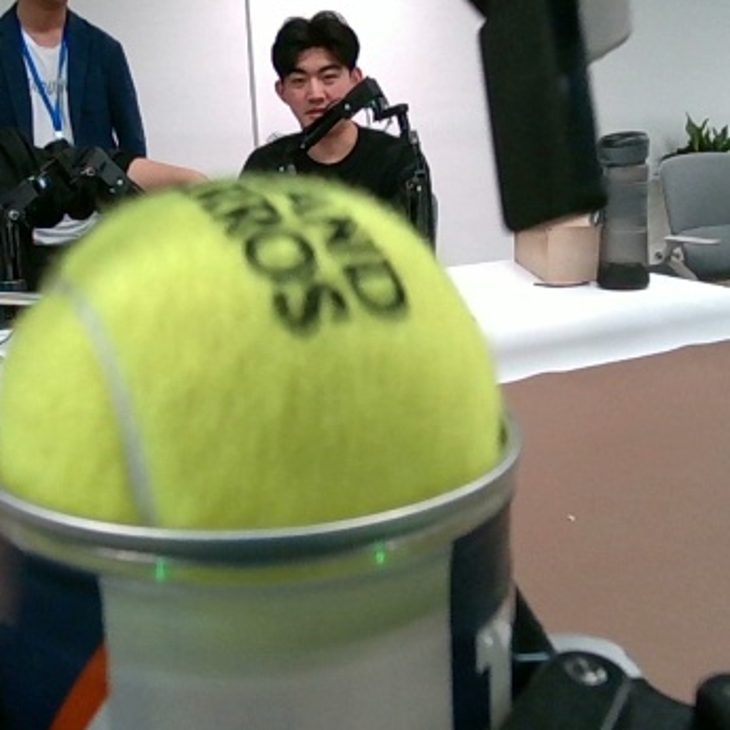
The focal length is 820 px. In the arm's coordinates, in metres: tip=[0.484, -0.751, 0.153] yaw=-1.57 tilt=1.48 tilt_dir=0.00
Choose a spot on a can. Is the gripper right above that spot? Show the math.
Can: pixel (331, 659)
Spot straight below the gripper: below the image
Gap right in the image: about 0.012 m
Gap up in the image: about -0.071 m (as if seen from straight overhead; perspective puts the point's pixel above the landing spot)
Image right, in the arm's axes = (cos(yaw), sin(yaw)) = (cos(-1.57), sin(-1.57)) = (0.001, -1.000)
Image up, in the arm's axes = (-sin(yaw), cos(yaw)) = (1.000, 0.001)
Move = gap right * image right + gap up * image up = 0.012 * (0.001, -1.000) + (-0.071) * (1.000, 0.001) = (-0.071, -0.012) m
Target = tip + move = (0.484, -0.751) + (-0.071, -0.012) = (0.413, -0.763) m
Length of the move = sqrt((-0.071)^2 + (-0.012)^2) = 0.072 m
Lined up (within 0.02 m)? 0.072 >= 0.02, so no
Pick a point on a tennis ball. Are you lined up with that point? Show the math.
Tennis ball: pixel (250, 354)
Spot straight below the gripper: below the image
Gap right in the image: about 0.005 m
Gap up in the image: about -0.066 m (as if seen from straight overhead; perspective puts the point's pixel above the landing spot)
Image right, in the arm's axes = (cos(yaw), sin(yaw)) = (cos(-1.57), sin(-1.57)) = (0.001, -1.000)
Image up, in the arm's axes = (-sin(yaw), cos(yaw)) = (1.000, 0.001)
Move = gap right * image right + gap up * image up = 0.005 * (0.001, -1.000) + (-0.066) * (1.000, 0.001) = (-0.066, -0.005) m
Target = tip + move = (0.484, -0.751) + (-0.066, -0.005) = (0.418, -0.756) m
Length of the move = sqrt((-0.066)^2 + (-0.005)^2) = 0.066 m
Lined up (within 0.02 m)? 0.066 >= 0.02, so no
